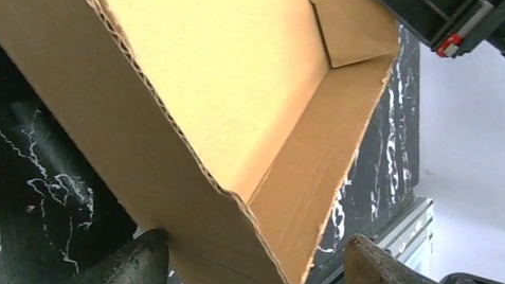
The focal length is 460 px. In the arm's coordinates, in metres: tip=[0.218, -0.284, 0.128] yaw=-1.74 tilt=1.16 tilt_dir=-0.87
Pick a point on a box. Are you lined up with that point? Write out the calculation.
Box: pixel (199, 46)
Going straight down, the gripper lands at: (53, 211)
Error right in the picture ≈ 0.083 m
Error up in the picture ≈ 0.087 m
Picture right, in the arm's axes = (cos(yaw), sin(yaw)) = (cos(-1.74), sin(-1.74)) = (-0.168, -0.986)
Picture up, in the arm's axes = (-sin(yaw), cos(yaw)) = (0.986, -0.168)
Move = error right × picture right + error up × picture up = 0.083 × (-0.168, -0.986) + 0.087 × (0.986, -0.168) = (0.072, -0.096) m
Goal = tip + move = (0.218, -0.284) + (0.072, -0.096) = (0.290, -0.380) m
Length of the move = √(0.072² + (-0.096)²) = 0.120 m
Lined up (within 0.02 m)? 0.120 ≥ 0.02, so no
